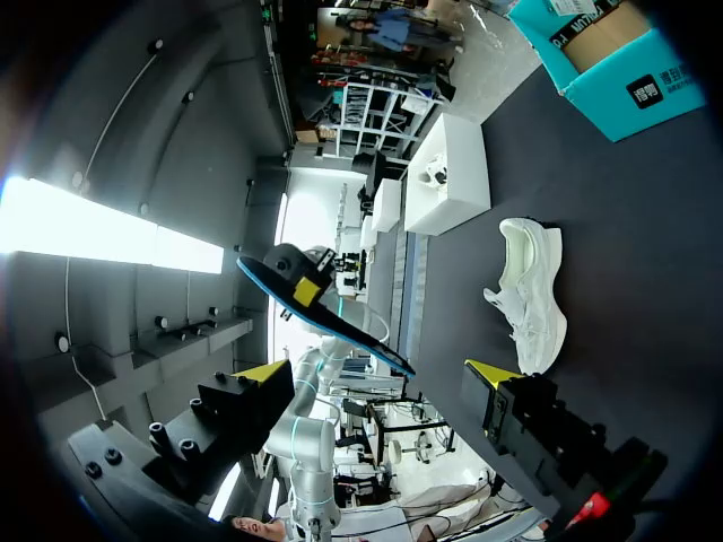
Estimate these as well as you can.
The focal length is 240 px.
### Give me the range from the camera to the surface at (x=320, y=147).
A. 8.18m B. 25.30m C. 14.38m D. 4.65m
D

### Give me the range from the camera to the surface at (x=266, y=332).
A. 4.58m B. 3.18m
A

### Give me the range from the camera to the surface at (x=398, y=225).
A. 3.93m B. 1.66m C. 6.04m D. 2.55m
B

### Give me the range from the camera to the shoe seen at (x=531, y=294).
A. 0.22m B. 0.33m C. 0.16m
B

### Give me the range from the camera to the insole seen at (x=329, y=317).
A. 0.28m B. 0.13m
A

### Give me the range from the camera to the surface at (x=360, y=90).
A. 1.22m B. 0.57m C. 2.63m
C

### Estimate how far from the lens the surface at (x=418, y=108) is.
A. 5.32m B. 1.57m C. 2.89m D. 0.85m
C

